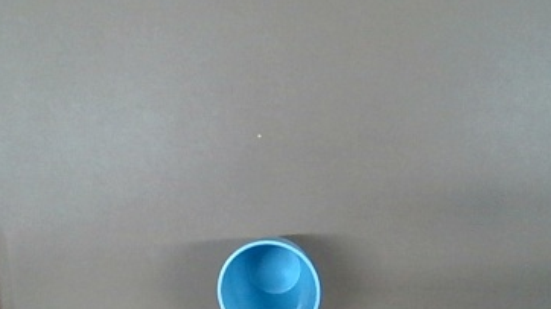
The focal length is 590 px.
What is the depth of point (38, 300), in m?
0.575
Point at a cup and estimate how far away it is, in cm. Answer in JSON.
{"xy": [267, 279], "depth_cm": 55.4}
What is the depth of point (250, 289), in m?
0.540
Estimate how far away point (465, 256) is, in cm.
53.9
